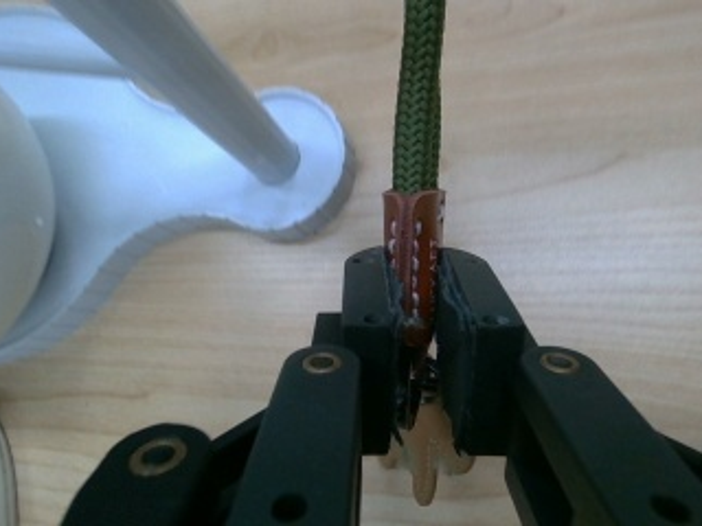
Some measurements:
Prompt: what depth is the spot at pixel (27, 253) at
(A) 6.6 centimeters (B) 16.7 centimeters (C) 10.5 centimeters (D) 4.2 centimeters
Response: B

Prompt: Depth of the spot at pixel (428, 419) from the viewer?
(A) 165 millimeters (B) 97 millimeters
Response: B

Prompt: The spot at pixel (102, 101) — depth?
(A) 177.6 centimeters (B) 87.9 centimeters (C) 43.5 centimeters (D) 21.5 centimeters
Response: D

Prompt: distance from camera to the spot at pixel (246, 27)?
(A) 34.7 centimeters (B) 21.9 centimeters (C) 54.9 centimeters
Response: B

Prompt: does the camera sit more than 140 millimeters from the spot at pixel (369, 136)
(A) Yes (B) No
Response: A

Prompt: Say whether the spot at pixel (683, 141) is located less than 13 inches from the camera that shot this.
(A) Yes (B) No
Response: A

